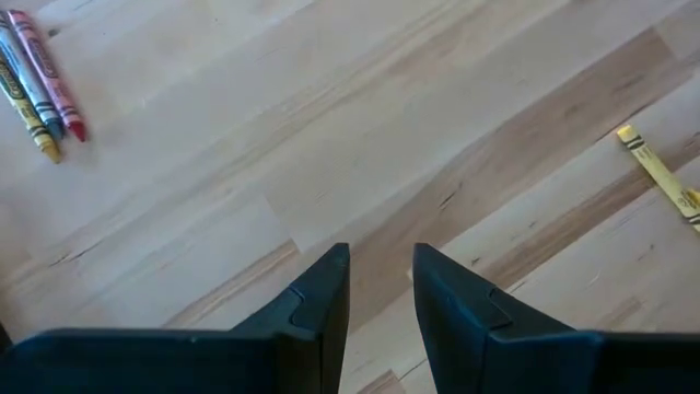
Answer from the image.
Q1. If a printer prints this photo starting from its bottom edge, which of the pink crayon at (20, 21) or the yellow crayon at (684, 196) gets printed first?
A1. the yellow crayon

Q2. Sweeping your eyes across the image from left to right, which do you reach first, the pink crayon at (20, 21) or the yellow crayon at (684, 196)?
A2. the pink crayon

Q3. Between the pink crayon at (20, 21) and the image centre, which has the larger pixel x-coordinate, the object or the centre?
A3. the centre

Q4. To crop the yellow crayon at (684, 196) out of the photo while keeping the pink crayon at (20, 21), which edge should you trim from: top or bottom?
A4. bottom

